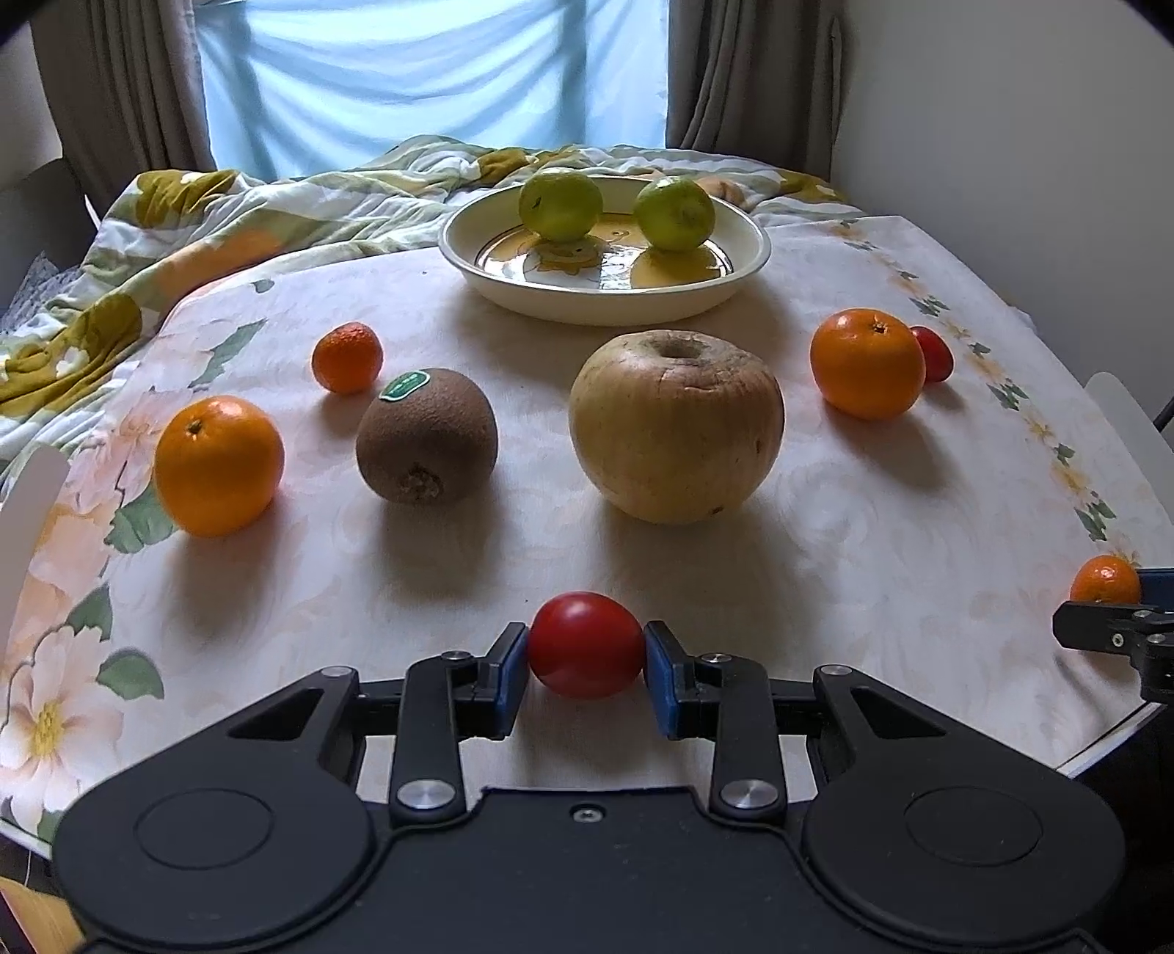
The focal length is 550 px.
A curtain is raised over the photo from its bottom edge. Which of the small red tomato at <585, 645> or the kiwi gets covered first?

the small red tomato

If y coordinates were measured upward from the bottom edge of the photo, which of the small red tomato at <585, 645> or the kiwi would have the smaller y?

the small red tomato

